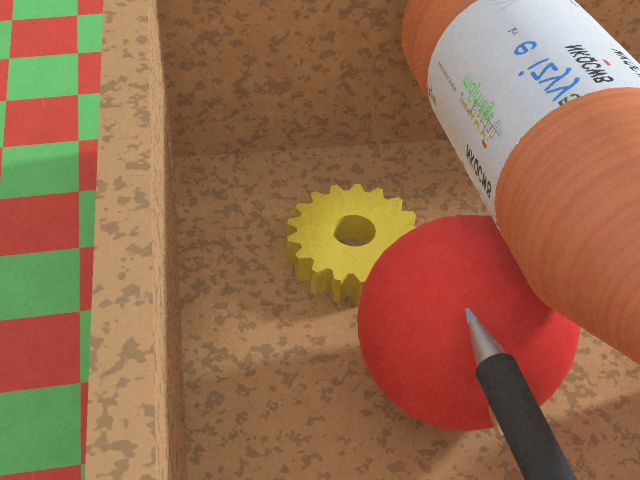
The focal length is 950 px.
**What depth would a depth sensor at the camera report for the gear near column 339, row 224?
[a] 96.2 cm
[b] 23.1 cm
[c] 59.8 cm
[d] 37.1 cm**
d

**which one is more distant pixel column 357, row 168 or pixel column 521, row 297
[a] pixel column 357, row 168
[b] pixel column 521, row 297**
a

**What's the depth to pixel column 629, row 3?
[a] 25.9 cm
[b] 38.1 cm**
b

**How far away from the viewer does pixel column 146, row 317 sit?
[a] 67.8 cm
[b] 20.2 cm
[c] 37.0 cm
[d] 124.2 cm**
b

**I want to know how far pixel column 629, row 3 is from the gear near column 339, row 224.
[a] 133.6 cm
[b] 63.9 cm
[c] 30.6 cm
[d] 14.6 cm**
d

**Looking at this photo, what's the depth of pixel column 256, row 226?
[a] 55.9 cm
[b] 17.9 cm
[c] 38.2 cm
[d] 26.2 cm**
c

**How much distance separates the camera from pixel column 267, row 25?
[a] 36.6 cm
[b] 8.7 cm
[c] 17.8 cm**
a

